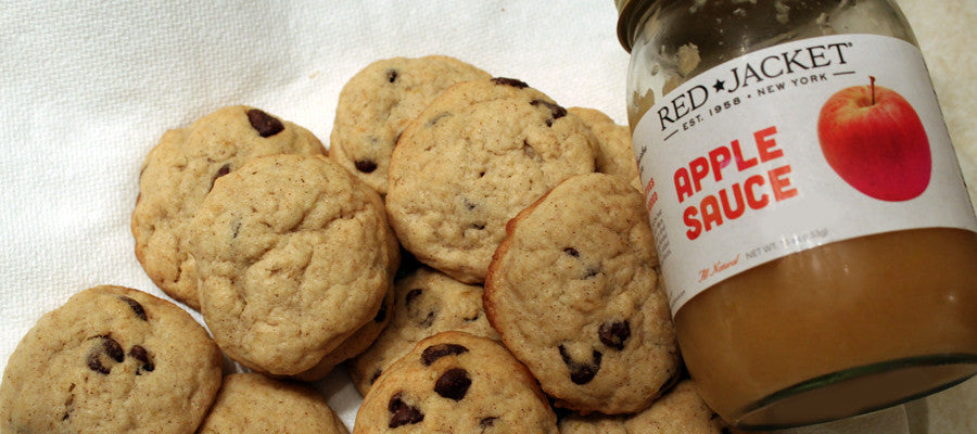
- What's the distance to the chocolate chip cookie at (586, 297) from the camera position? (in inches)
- 10.5in
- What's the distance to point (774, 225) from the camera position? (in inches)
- 8.8in
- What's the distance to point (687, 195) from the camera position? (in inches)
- 9.5in
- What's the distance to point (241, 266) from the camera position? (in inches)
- 10.9in
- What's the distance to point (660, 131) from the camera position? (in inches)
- 9.8in
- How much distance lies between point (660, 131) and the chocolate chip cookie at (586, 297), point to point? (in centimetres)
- 5.1cm
